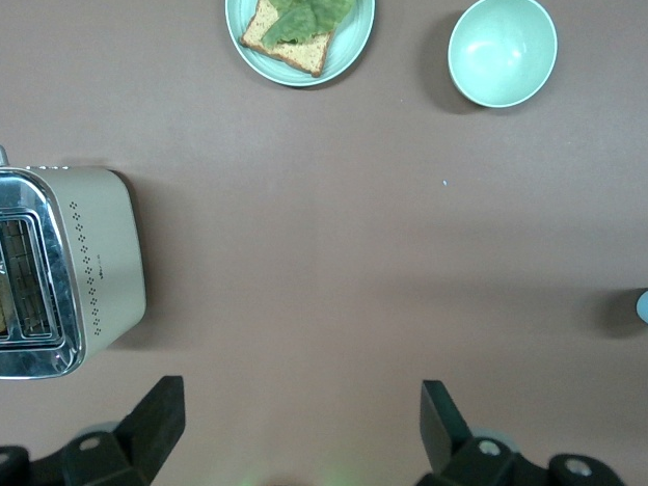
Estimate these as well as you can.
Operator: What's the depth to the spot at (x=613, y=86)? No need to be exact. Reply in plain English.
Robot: Approximately 55 centimetres.
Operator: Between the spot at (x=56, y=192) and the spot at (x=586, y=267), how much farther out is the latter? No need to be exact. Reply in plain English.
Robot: By about 15 centimetres.
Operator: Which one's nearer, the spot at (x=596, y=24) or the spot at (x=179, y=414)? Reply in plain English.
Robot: The nearer one is the spot at (x=179, y=414).
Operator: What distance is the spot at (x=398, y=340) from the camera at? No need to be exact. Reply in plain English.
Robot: It's 63 centimetres away.
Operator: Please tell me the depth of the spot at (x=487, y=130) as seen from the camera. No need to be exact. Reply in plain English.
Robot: Roughly 57 centimetres from the viewpoint.
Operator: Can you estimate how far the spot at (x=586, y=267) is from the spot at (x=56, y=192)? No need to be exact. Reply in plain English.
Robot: The distance is about 72 centimetres.
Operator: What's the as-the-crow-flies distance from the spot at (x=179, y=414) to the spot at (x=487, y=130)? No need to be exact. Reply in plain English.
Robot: About 56 centimetres, straight-line.
